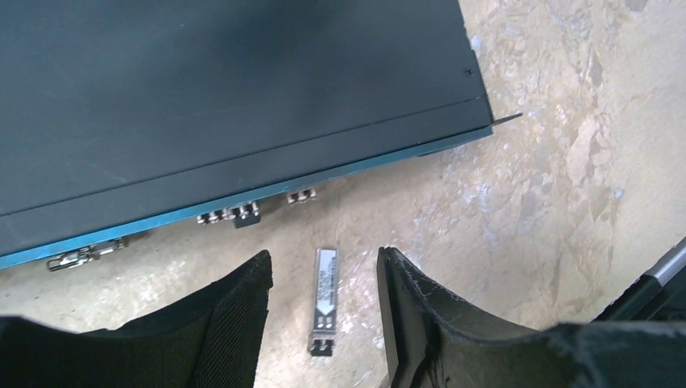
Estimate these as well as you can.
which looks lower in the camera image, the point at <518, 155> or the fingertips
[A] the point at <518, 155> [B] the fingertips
[B] the fingertips

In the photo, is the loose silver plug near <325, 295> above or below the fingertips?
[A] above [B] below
[B] below

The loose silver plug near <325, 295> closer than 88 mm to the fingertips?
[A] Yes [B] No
[A] Yes

